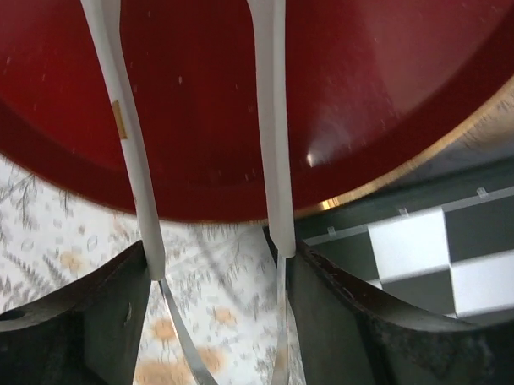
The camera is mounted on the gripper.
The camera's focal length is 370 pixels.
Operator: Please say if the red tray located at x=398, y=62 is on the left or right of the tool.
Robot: right
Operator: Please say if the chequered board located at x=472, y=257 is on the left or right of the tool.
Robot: right
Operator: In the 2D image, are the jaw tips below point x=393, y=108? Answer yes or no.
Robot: yes
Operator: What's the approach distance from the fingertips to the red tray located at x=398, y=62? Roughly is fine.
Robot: approximately 0.07m
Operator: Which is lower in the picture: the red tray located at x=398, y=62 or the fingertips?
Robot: the fingertips
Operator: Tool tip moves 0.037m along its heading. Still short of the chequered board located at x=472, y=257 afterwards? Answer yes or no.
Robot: no
